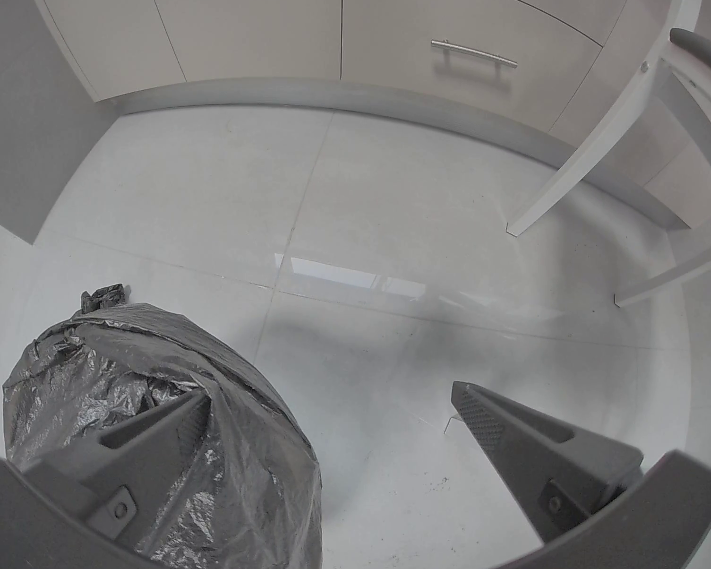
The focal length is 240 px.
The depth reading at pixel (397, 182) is 450 mm.
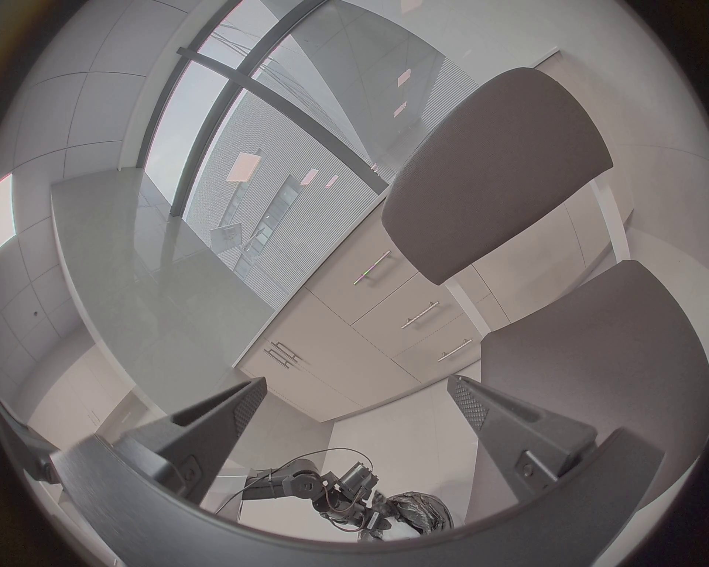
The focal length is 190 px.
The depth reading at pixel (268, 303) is 1417 mm.
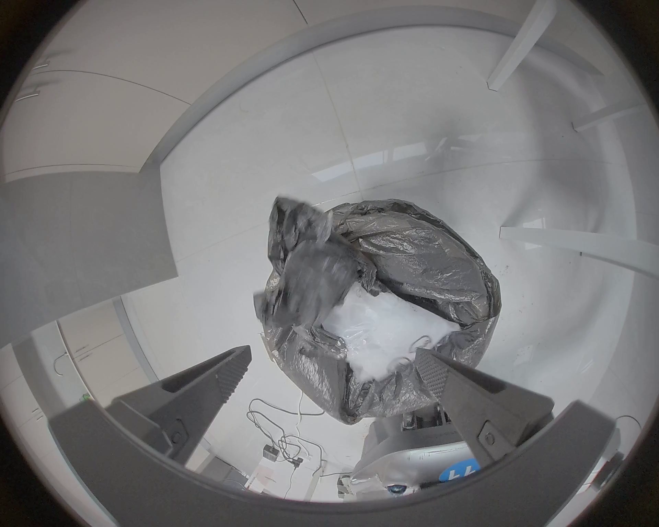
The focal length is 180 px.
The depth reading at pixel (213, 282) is 546 mm.
